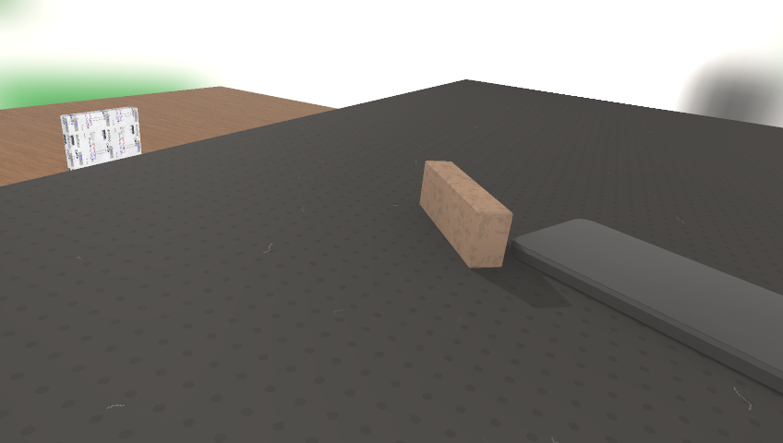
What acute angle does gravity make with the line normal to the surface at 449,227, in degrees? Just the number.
90

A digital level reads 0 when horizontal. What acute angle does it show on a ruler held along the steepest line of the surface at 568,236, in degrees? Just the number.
0

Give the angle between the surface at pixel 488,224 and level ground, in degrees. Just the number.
90

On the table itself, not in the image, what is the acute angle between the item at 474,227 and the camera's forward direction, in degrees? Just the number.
16

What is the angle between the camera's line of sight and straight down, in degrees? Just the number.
68

